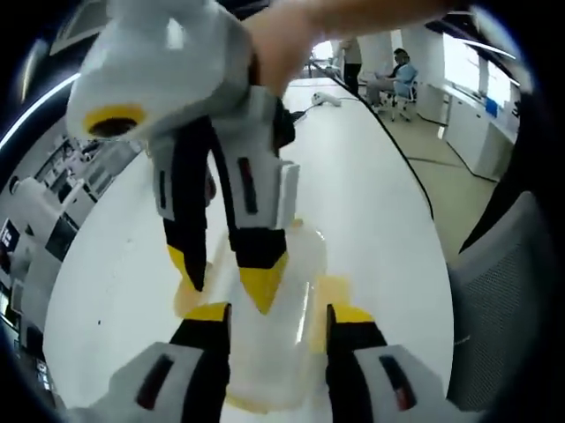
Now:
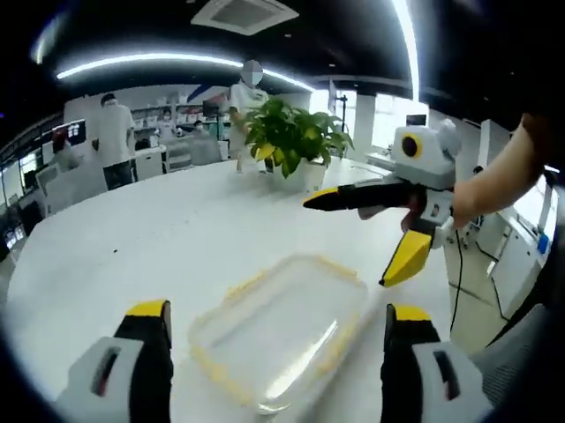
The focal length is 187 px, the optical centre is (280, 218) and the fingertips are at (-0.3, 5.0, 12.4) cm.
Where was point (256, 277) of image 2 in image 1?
[210, 270]
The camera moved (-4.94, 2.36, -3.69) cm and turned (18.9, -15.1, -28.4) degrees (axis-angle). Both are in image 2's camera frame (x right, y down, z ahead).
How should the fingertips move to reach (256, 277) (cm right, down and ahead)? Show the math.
Match in image 1: (210, 270)
Lens distortion: too large to triangulate
Estimated depth ≈ 28.2 cm
Right of the camera ≈ -3.8 cm
Down from the camera ≈ 9.3 cm
From the fingertips = (right, down, depth) - fingertips = (-3.8, 9.3, 28.2) - (-0.3, 5.0, 12.4) = (-3.5, 4.3, 15.8) cm
Would the fingertips close on that exact spot? no
